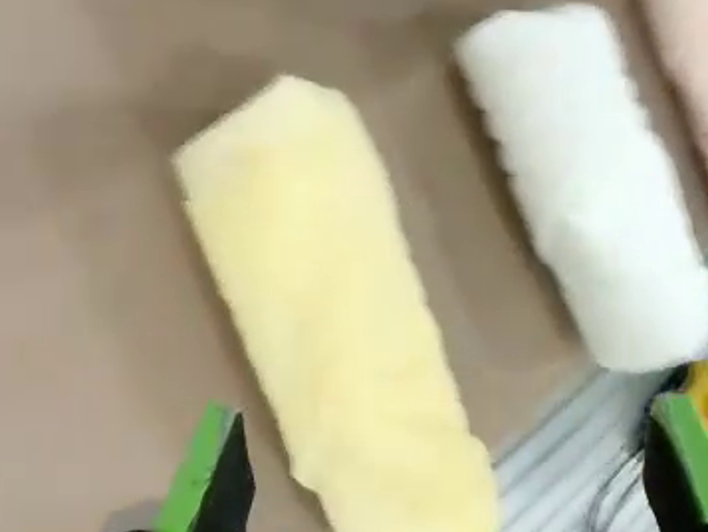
How far into the scene is the surface at column 524, row 292, counting from the camera? (Unit: m) Roughly is fine.
=> 0.41
How far into the scene is the yellow towel at column 330, row 308, counting from the camera? (Unit: m) Roughly is fine.
=> 0.28
How far into the scene is the surface at column 231, row 191, counting from the camera? (Unit: m) Roughly is fine.
=> 0.27
How far into the scene is the surface at column 28, row 286, counting from the camera? (Unit: m) Roughly is fine.
=> 0.28
How far into the scene is the surface at column 496, row 312, counting from the camera? (Unit: m) Roughly is fine.
=> 0.40
